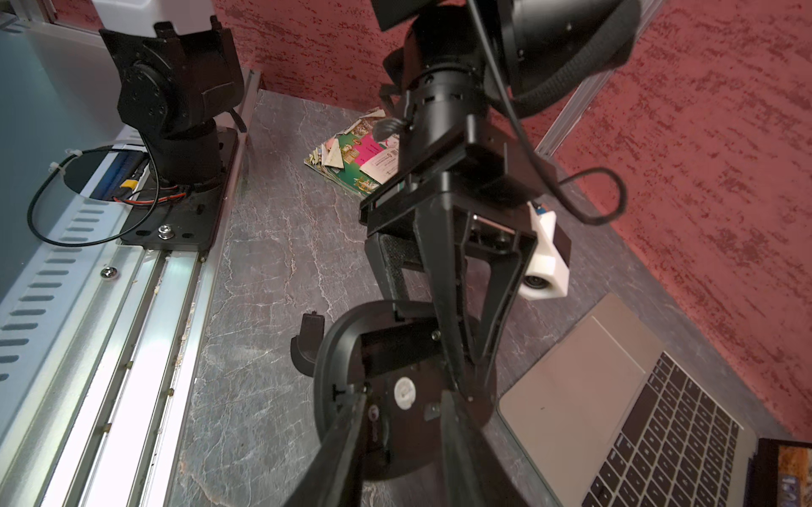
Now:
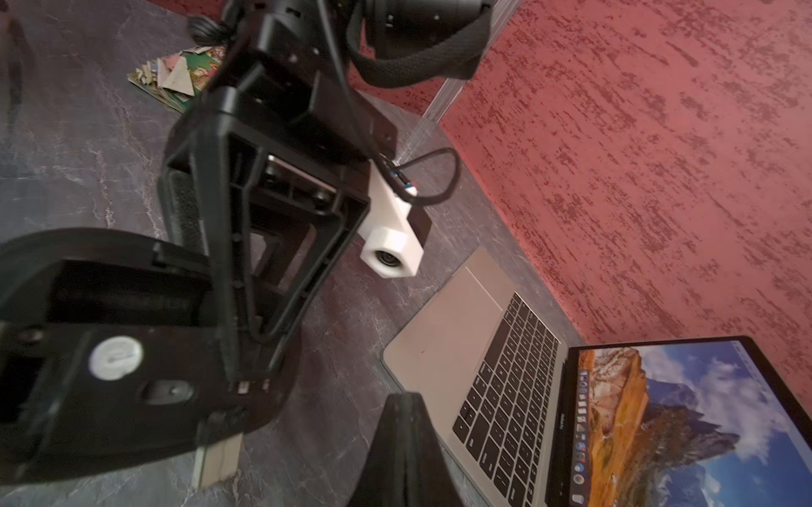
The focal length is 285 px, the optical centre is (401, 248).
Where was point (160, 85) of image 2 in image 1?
[323, 164]
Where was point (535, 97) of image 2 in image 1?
[680, 116]
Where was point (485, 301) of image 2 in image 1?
[621, 359]
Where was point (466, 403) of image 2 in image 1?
[598, 480]
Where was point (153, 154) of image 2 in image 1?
[318, 216]
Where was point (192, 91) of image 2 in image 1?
[342, 164]
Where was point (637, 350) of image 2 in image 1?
out of view
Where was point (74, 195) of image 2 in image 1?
[275, 250]
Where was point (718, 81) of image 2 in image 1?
out of view
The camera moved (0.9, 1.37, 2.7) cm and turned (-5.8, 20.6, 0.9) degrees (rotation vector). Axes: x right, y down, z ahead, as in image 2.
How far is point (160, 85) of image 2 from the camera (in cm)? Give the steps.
Match in image 1: (323, 164)
Lens distortion: small, but non-square pixels can throw off triangulation
Estimated depth ≈ 29.7 cm
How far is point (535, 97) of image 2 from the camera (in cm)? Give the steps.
Match in image 1: (680, 116)
Lens distortion: small, but non-square pixels can throw off triangulation
Estimated depth ≈ 63.4 cm
